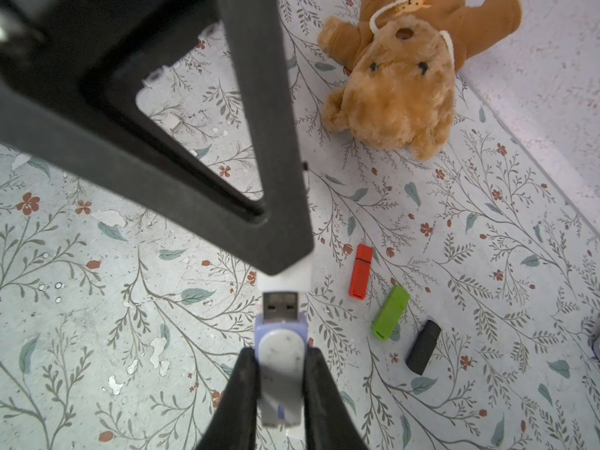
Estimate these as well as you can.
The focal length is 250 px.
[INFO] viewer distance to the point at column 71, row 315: 21 centimeters
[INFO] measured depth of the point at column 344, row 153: 32 centimeters
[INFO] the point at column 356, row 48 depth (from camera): 34 centimeters
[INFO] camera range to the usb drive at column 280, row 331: 9 centimeters
